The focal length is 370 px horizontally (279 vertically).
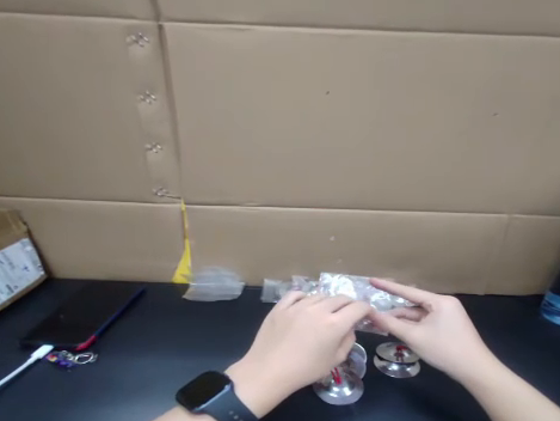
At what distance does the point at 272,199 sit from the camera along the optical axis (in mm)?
535

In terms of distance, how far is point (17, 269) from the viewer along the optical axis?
0.54 m

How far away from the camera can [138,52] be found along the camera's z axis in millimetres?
459

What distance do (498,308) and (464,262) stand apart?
0.11 m

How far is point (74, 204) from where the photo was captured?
552mm

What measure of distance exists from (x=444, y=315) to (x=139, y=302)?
0.41 m

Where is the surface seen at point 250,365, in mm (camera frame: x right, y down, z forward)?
(-25, 173, 301)

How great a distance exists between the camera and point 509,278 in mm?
562

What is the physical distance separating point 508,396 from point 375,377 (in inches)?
5.76

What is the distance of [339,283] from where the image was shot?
16.89 inches

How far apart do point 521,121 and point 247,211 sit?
390mm

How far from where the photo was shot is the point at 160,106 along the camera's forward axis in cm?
48.5

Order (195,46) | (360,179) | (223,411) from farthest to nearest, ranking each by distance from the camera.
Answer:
1. (360,179)
2. (195,46)
3. (223,411)

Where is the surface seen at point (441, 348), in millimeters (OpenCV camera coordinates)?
(150, 168, 319)

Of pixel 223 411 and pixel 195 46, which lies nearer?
pixel 223 411

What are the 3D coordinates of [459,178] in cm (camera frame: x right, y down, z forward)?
(24.6, -5.6, 50.4)

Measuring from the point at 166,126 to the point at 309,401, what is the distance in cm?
44.8

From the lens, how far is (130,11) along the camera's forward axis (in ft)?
1.48

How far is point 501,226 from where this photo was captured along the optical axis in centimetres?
52.4

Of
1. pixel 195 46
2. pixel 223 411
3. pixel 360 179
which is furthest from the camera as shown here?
pixel 360 179

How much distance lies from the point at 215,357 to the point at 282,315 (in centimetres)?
13.8
